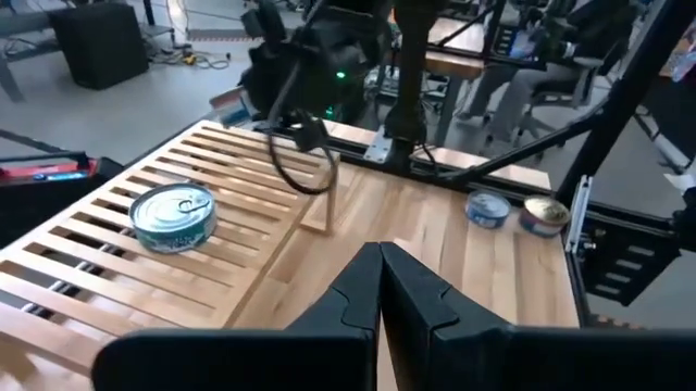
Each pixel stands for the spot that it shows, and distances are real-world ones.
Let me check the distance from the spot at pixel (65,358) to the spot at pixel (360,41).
37.6 cm.
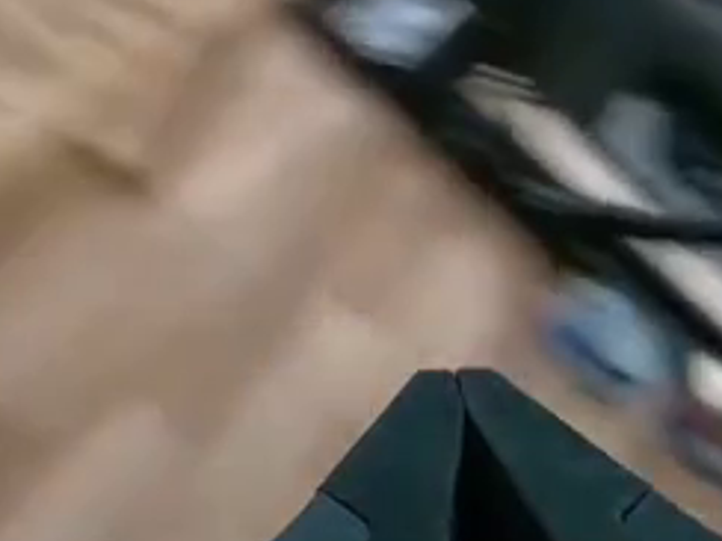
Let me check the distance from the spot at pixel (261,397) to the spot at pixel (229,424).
2.7 cm.
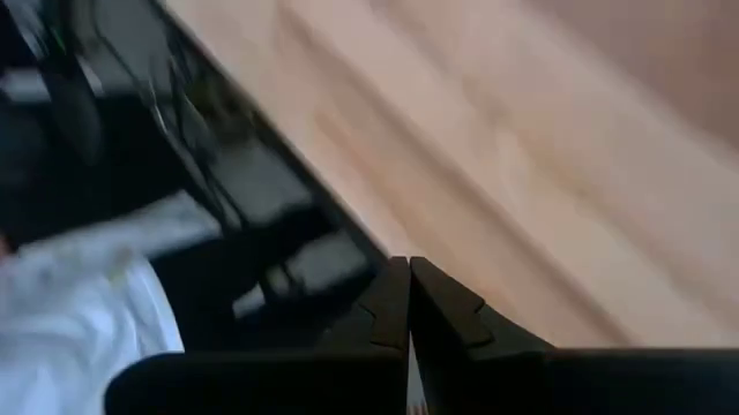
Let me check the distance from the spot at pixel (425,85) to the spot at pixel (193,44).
27.2 cm.
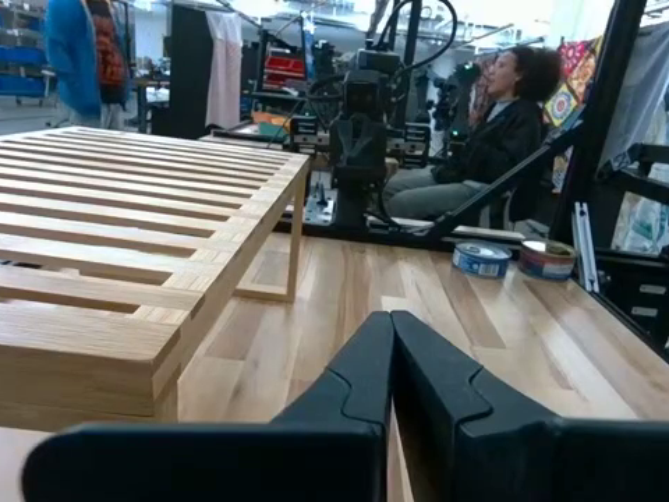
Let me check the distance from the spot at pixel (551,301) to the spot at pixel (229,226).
51.8 cm.
